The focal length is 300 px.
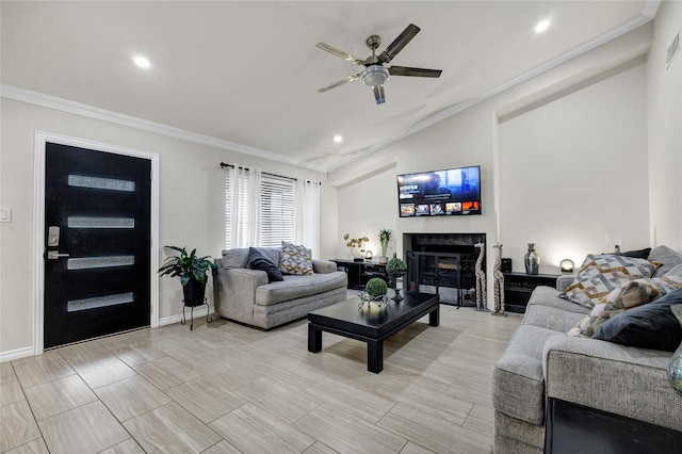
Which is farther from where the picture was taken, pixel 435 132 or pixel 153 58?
pixel 435 132

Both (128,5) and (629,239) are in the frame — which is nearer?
(128,5)

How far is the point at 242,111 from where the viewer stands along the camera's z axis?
3.65 meters

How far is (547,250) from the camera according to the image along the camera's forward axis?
4301mm

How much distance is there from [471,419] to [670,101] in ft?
11.0

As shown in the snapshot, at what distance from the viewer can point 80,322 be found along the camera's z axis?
315 centimetres

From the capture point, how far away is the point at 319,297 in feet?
13.5

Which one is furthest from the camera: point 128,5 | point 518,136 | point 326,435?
point 518,136

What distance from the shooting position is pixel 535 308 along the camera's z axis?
103 inches

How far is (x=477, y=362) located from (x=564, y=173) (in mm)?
3140

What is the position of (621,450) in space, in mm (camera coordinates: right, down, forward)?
(990, 787, 1062)

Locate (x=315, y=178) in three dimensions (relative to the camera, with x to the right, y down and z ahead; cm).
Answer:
(-51, -98, 609)

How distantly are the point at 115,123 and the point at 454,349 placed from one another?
439 centimetres

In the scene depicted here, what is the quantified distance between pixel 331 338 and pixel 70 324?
2.69 metres

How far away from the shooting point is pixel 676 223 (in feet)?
8.87

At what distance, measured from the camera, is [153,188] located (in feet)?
12.1

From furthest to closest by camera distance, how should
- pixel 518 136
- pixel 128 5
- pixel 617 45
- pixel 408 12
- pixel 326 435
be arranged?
pixel 518 136, pixel 617 45, pixel 408 12, pixel 128 5, pixel 326 435

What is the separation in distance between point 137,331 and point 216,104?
9.11ft

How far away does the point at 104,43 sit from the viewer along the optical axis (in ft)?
7.71

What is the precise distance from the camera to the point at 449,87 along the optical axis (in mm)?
3914

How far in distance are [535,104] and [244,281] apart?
4754 mm

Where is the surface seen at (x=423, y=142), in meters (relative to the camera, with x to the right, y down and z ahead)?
(1.38, -1.42, 5.04)

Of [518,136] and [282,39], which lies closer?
[282,39]
